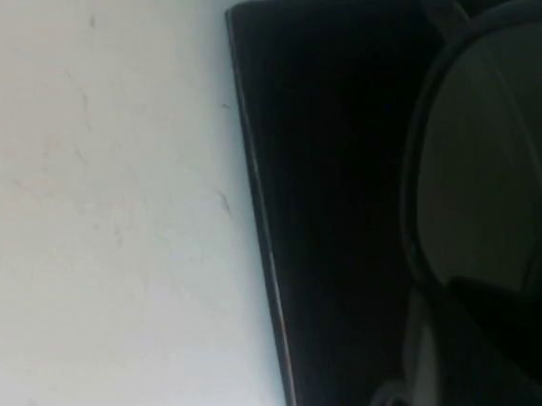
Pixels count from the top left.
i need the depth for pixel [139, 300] The camera is 21.3 centimetres from pixel [139, 300].
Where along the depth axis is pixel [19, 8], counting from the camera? It's 18.9 centimetres away.
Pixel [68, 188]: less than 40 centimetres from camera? yep
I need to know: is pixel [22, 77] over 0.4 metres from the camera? nope
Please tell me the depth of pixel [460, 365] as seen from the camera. Roughly 7.8 centimetres.
